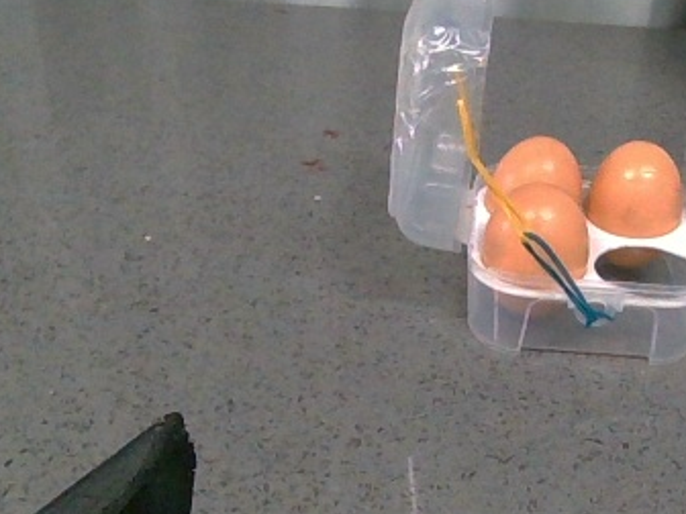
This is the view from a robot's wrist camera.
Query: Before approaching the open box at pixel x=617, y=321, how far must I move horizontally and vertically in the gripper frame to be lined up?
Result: Move 5.6 cm right and 10.5 cm down.
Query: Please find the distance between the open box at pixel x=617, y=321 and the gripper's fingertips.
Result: Around 22.2 cm, I'd say.
